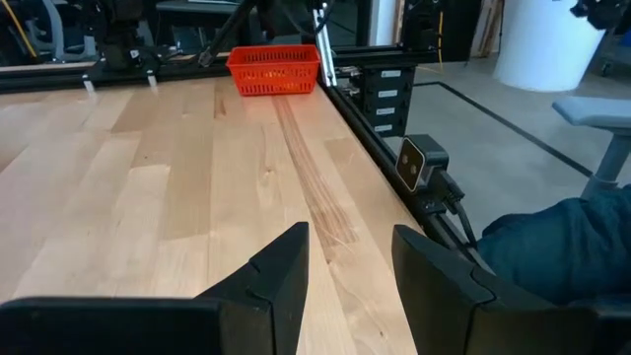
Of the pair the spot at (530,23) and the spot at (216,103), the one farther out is the spot at (530,23).
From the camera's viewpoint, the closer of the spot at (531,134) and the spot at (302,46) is the spot at (302,46).
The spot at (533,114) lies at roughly 6.6 feet from the camera.
